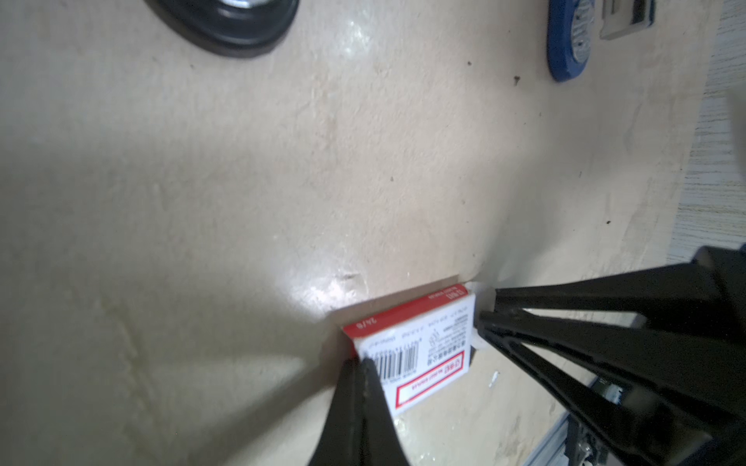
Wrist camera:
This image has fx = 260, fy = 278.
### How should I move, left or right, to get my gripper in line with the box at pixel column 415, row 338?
right

